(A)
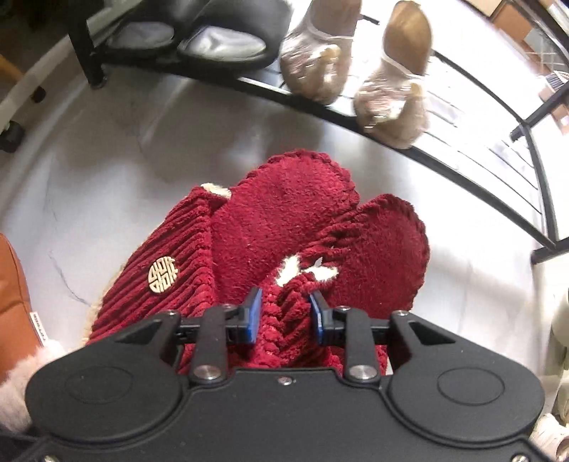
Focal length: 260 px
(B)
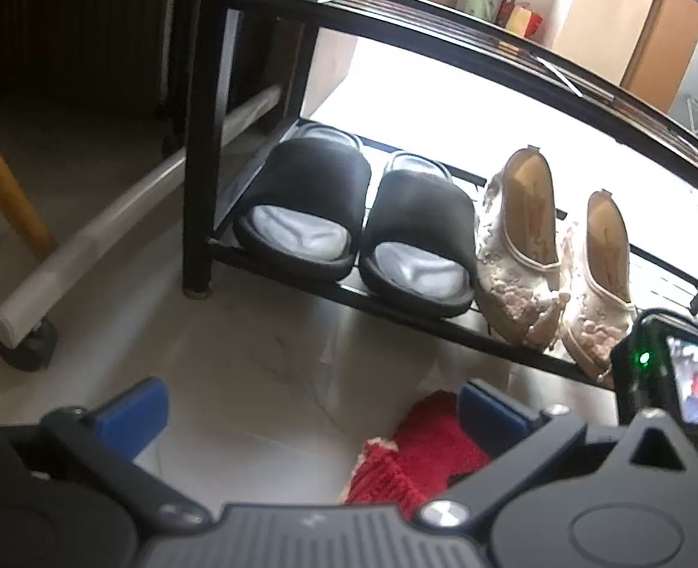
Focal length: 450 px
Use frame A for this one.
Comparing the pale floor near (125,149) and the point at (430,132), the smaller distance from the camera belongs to the pale floor near (125,149).
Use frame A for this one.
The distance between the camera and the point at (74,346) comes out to 177mm.
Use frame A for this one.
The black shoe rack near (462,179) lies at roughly 250mm from the camera.
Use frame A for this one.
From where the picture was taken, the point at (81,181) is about 226mm away.
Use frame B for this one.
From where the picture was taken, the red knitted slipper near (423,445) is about 313mm away.
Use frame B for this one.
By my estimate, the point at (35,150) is 499mm from the camera.
